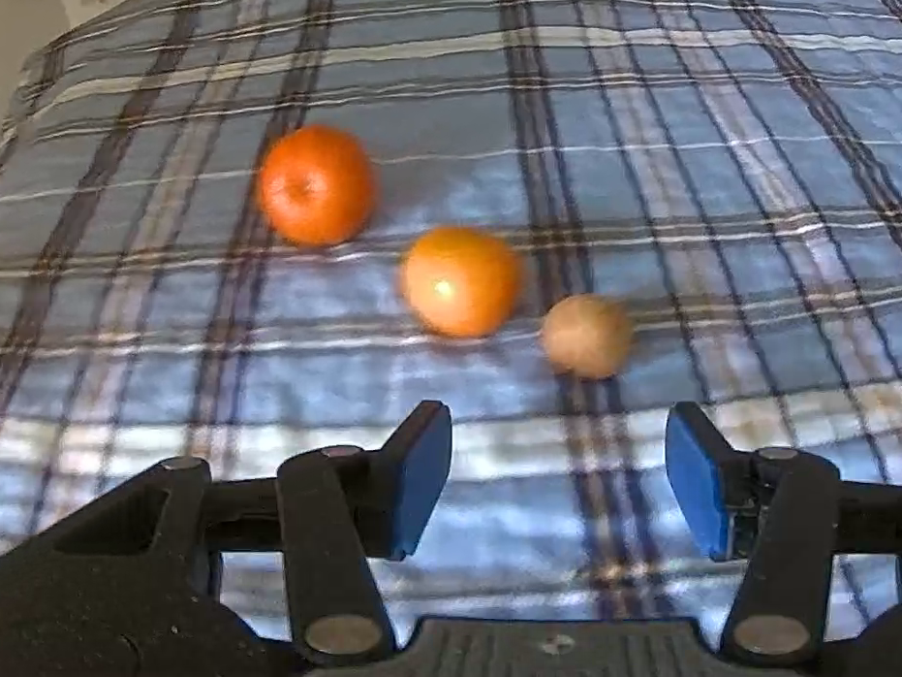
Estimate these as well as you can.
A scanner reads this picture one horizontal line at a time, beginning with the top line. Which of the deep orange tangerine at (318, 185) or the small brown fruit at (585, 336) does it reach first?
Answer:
The deep orange tangerine
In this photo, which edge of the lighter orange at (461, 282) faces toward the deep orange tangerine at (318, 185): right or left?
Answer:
Left
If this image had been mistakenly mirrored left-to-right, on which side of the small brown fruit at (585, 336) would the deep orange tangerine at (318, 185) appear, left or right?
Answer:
Right
